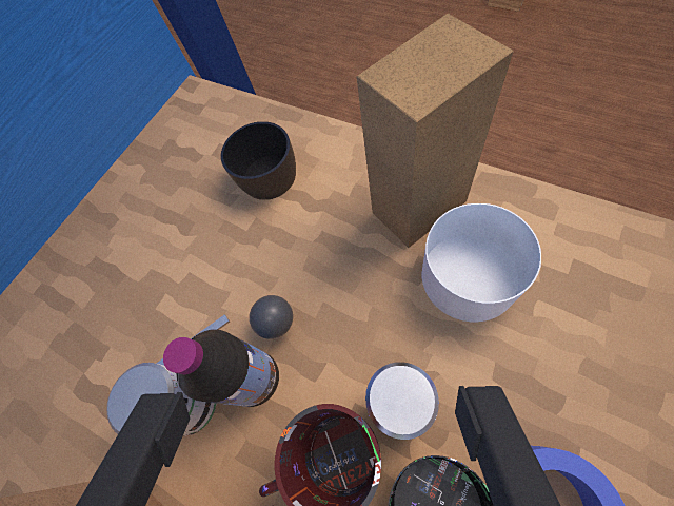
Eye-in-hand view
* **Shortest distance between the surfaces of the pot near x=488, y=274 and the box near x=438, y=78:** 21 mm
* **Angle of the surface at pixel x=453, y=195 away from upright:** 0 degrees
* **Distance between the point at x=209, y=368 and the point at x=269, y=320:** 125 mm
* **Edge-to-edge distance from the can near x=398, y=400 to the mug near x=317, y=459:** 5 mm
